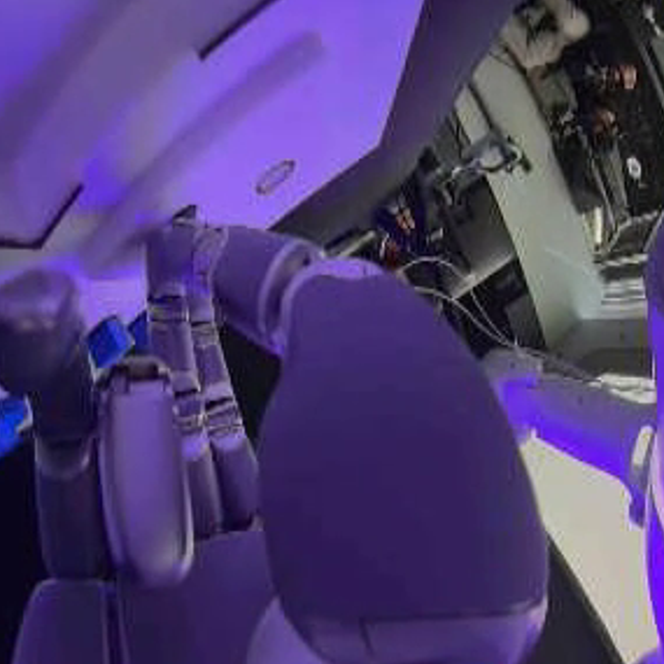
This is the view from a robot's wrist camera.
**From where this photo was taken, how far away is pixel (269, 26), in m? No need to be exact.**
0.07 m

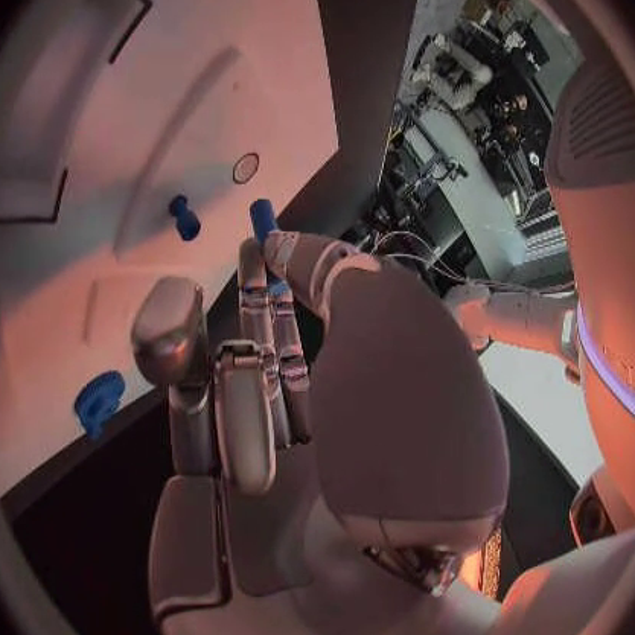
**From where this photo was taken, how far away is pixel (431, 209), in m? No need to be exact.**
1.21 m

